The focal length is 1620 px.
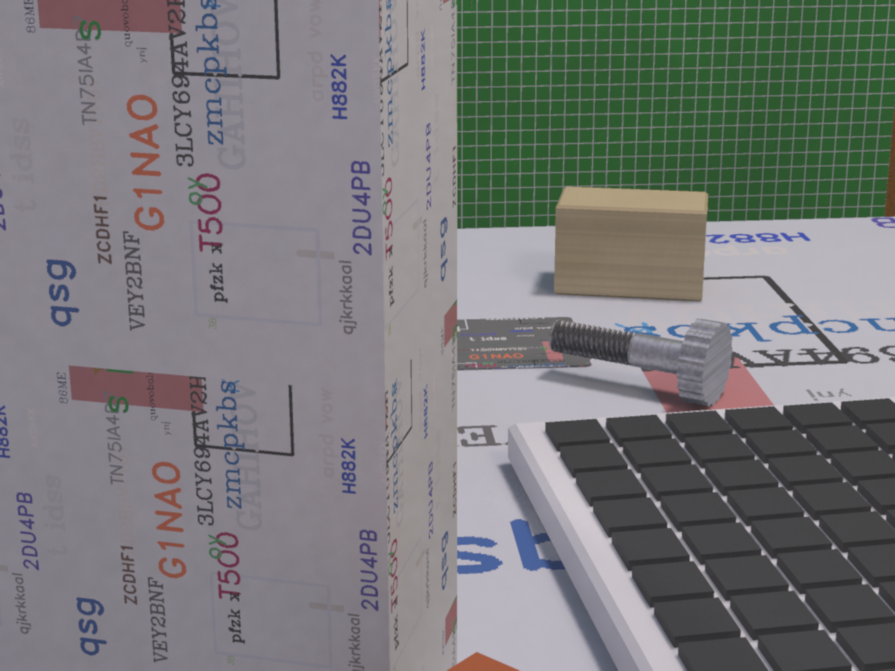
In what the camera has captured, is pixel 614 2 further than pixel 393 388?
Yes

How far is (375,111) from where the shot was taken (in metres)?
0.283

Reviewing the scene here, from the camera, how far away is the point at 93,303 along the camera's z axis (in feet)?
1.012

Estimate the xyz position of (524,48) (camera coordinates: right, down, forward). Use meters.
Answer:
(0.047, -0.176, 0.989)

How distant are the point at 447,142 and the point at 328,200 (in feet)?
0.165

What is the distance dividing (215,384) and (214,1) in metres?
0.072

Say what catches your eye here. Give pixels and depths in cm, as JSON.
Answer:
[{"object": "bolt", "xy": [682, 358], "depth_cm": 53.7}]

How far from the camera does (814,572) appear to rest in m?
0.401

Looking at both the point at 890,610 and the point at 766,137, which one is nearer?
the point at 890,610

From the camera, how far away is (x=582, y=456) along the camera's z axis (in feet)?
1.535

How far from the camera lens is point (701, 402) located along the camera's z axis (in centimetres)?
54.5

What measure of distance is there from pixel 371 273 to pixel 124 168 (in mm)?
50

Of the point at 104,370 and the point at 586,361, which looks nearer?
the point at 104,370

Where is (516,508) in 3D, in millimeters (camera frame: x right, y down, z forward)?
(20, 51, 474)

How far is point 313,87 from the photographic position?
0.931 ft

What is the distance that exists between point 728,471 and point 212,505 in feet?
0.619

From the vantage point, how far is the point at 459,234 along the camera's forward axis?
0.749m

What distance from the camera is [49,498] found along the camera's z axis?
0.326 metres
